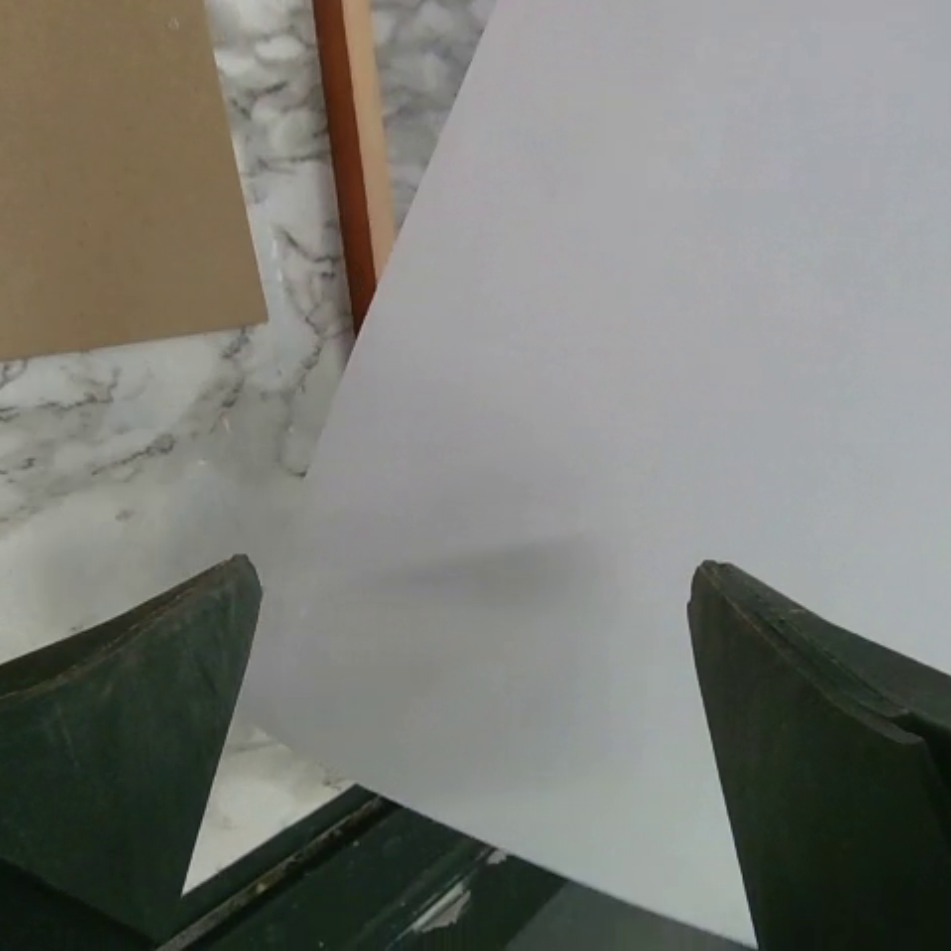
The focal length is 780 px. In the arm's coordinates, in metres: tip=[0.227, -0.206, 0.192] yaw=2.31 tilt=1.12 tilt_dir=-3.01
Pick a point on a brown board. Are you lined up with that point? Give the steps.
Brown board: pixel (56, 201)
Going straight down, the gripper lands at: (96, 527)
Offset right in the image: about -0.013 m
Offset up in the image: about 0.106 m
Image right, in the arm's axes = (cos(yaw), sin(yaw)) = (cos(2.31), sin(2.31)) = (-0.674, 0.739)
Image up, in the arm's axes = (-sin(yaw), cos(yaw)) = (-0.739, -0.674)
Move = offset right * image right + offset up * image up = -0.013 * (-0.674, 0.739) + 0.106 * (-0.739, -0.674) = (-0.070, -0.081) m
New position = tip + move = (0.227, -0.206) + (-0.070, -0.081) = (0.157, -0.287) m
Length of the move = sqrt((-0.070)^2 + (-0.081)^2) = 0.107 m
Lined up (within 0.02 m)? 0.107 >= 0.02, so no
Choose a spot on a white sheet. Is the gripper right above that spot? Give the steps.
White sheet: pixel (763, 280)
Going straight down, the gripper lands at: (96, 527)
Offset right in the image: about 0.066 m
Offset up in the image: about 0.063 m
Image right, in the arm's axes = (cos(yaw), sin(yaw)) = (cos(2.31), sin(2.31)) = (-0.674, 0.739)
Image up, in the arm's axes = (-sin(yaw), cos(yaw)) = (-0.739, -0.674)
Move = offset right * image right + offset up * image up = 0.066 * (-0.674, 0.739) + 0.063 * (-0.739, -0.674) = (-0.091, 0.006) m
New position = tip + move = (0.227, -0.206) + (-0.091, 0.006) = (0.136, -0.200) m
Length of the move = sqrt((-0.091)^2 + 0.006^2) = 0.091 m
Lined up (within 0.02 m)? 0.091 >= 0.02, so no
